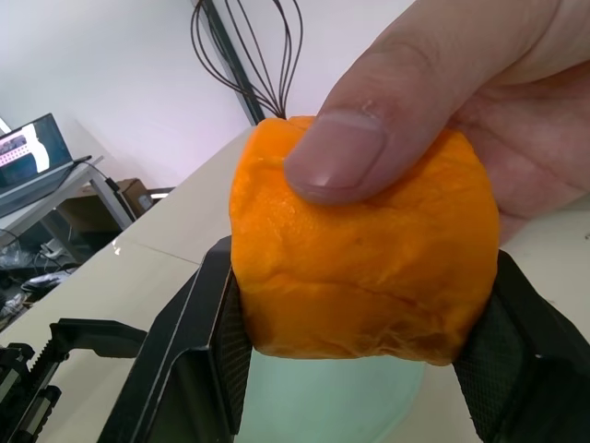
pixel 429,141 depth from viewpoint - 6.8cm
camera-to-pixel 433,128 distance - 6.7cm
sensor-to-pixel 241,14 distance - 79.3cm
pixel 463,74 camera range - 7.1cm
sensor-to-pixel 430,158 distance - 6.7cm
point-to-point distance pixel 356,327–pixel 241,14 - 87.4cm
